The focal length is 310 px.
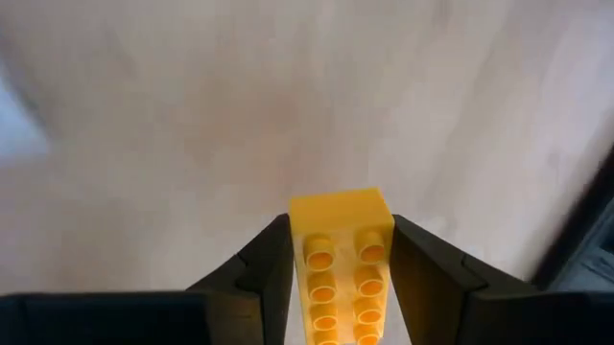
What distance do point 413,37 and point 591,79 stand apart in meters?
0.147

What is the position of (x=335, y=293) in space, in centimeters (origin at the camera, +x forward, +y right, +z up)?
(9.9, 0.9, -3.8)

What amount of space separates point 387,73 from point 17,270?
199mm

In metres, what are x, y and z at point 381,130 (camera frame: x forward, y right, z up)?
(0.173, 0.040, 0.024)

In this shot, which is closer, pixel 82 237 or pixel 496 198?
pixel 82 237

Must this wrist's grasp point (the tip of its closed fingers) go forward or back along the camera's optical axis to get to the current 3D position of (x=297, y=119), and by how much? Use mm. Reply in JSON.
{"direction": "forward", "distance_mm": 46}

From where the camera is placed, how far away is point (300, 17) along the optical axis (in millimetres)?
138

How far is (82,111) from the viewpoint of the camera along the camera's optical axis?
0.411 ft

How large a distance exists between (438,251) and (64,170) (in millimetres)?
148

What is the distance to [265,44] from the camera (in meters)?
0.138

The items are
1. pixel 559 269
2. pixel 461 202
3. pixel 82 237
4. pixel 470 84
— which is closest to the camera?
pixel 82 237

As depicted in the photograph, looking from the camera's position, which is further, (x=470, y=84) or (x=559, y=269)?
(x=559, y=269)

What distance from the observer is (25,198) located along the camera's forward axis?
131 mm

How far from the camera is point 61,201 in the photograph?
135 mm

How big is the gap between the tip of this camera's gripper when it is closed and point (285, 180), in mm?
63

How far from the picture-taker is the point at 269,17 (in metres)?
0.134

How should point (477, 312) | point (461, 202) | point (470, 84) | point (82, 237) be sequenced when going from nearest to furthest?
point (477, 312) → point (82, 237) → point (470, 84) → point (461, 202)

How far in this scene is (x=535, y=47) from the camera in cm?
18.5

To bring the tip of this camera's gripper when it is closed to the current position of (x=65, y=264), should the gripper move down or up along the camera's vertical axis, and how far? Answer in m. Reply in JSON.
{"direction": "down", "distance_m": 0.024}

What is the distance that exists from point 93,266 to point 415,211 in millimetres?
185

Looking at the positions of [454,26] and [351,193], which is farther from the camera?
[454,26]

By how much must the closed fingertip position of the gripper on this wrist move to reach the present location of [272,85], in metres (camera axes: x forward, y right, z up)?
(0.036, -0.027, 0.060)

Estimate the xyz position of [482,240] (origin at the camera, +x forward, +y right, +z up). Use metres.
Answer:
(0.237, 0.133, -0.050)

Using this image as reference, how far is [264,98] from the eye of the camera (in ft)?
0.480

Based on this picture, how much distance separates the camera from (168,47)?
0.126 metres

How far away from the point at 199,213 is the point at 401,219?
0.103 metres

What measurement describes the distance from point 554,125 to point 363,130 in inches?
5.84
